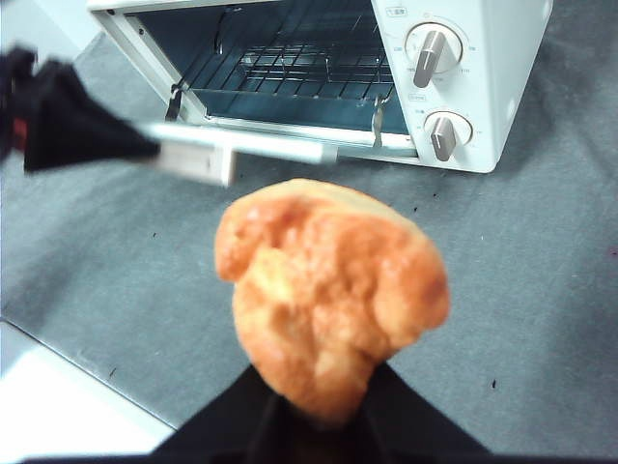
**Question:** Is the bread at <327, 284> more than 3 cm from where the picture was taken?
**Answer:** Yes.

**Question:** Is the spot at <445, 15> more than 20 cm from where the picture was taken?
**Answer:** Yes.

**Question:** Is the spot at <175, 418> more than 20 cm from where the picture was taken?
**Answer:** Yes.

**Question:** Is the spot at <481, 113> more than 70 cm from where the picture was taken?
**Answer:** No.

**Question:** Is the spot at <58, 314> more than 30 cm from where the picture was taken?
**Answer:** Yes.

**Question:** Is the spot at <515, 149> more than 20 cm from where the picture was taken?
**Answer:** Yes.

